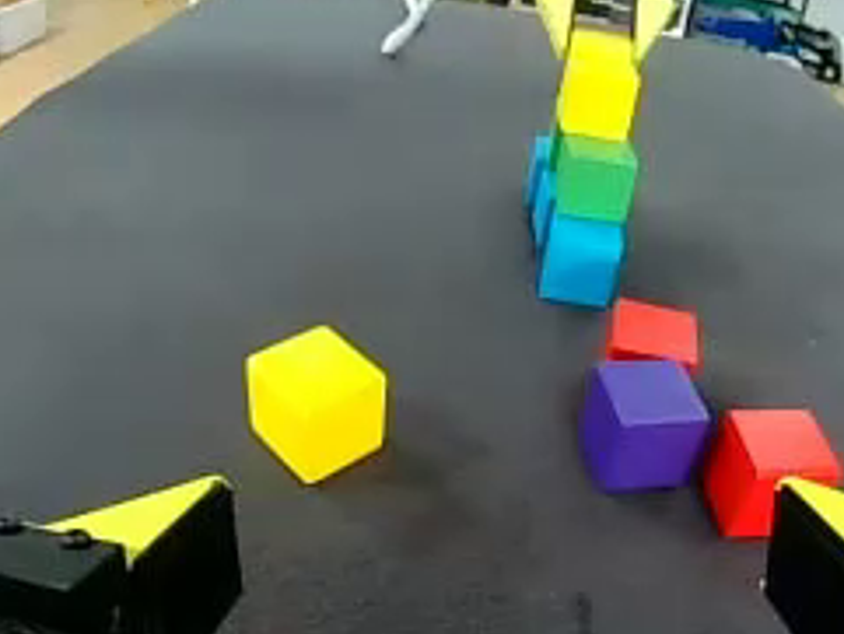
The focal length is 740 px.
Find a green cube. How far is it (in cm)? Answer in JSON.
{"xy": [597, 169], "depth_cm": 30.8}
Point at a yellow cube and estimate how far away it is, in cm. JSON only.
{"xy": [316, 394], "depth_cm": 19.6}
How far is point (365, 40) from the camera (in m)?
0.63
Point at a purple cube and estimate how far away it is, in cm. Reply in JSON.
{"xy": [642, 429], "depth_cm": 21.0}
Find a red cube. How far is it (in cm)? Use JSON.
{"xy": [768, 446], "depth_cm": 20.7}
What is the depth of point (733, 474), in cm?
21.1
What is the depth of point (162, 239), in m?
0.30
